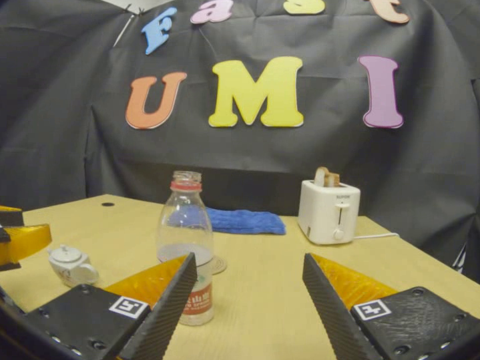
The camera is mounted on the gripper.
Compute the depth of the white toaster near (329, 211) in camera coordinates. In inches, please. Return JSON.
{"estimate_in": 18.2}
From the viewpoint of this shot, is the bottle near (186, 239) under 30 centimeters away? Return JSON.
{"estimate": true}
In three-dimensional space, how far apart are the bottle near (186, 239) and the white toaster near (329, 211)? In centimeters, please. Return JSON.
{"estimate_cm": 37.0}
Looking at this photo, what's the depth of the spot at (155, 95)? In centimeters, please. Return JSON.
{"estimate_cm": 87.8}
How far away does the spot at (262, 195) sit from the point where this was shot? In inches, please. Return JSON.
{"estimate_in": 29.6}
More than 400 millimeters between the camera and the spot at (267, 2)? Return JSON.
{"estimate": true}
